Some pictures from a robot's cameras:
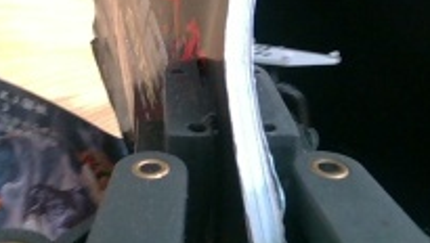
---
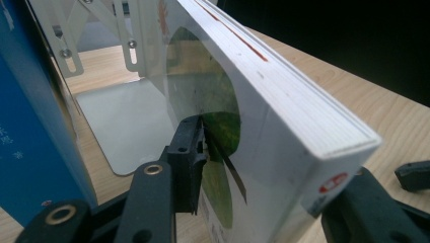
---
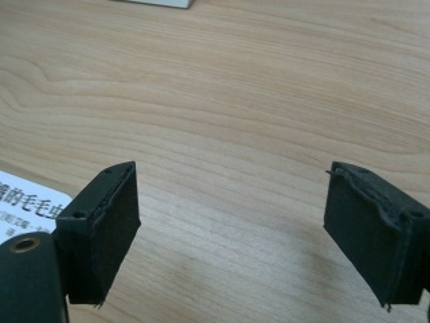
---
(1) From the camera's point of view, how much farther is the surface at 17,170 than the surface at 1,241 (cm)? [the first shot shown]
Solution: 19.0 centimetres.
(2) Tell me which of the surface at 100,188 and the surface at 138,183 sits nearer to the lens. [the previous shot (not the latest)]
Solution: The surface at 138,183.
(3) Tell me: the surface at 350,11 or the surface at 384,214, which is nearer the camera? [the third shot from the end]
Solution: The surface at 384,214.
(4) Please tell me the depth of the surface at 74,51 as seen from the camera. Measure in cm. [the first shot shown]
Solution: 45.0 centimetres.
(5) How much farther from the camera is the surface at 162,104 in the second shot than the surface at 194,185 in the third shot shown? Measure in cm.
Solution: 10.4 centimetres.
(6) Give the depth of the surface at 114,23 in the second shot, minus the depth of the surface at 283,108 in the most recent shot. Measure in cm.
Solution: 7.7 centimetres.
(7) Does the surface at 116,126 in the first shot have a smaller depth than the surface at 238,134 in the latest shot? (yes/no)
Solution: No.
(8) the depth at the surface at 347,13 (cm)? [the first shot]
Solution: 116.7 centimetres.
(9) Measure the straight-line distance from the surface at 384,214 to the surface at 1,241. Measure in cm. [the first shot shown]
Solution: 5.1 centimetres.
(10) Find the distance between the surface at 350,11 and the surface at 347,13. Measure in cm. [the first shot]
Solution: 1.1 centimetres.
